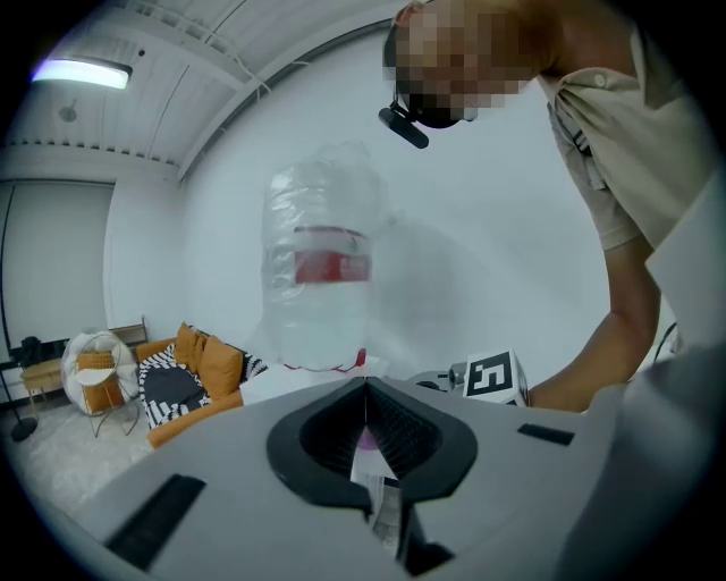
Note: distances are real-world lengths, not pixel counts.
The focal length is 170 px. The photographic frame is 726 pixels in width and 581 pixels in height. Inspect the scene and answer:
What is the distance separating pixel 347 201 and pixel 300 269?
16.9 cm

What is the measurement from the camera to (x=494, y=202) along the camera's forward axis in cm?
41.8

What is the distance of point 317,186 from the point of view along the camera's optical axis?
0.287 meters

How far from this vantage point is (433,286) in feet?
1.644

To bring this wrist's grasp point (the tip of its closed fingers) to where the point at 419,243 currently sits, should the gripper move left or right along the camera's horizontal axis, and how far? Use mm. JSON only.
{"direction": "right", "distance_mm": 165}

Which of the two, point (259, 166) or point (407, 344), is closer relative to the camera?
point (407, 344)

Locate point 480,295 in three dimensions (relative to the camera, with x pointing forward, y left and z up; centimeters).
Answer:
(45.8, -35.4, -1.1)

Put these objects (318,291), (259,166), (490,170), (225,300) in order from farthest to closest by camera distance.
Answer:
(225,300), (259,166), (490,170), (318,291)

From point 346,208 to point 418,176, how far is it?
34.5 centimetres

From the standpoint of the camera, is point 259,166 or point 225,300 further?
point 225,300

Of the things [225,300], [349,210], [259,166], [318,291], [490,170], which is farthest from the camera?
[225,300]

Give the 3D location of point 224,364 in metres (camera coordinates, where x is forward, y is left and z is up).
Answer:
(0.754, 0.771, -0.406)

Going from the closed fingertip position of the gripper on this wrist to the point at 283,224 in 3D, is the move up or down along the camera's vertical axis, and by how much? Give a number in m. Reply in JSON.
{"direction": "up", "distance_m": 0.172}

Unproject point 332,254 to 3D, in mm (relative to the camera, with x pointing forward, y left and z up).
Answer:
(289, 52, 64)

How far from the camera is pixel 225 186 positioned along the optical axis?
82.4cm

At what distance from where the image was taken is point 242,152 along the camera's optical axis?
763 mm

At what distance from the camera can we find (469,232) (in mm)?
453

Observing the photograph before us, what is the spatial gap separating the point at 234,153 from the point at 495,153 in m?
1.437

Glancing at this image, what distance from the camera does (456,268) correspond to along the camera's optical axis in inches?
18.70

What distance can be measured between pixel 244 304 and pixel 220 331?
0.377m

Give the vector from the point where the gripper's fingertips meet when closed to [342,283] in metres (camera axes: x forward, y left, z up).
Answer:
(0.193, 0.046, 0.069)

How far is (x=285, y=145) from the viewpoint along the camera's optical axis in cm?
64.7

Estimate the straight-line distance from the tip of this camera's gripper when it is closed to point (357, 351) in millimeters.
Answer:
267

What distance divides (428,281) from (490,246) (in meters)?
0.222

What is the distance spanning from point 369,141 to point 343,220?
48.6 centimetres

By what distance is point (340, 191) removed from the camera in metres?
0.307

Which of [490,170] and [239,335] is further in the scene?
[239,335]
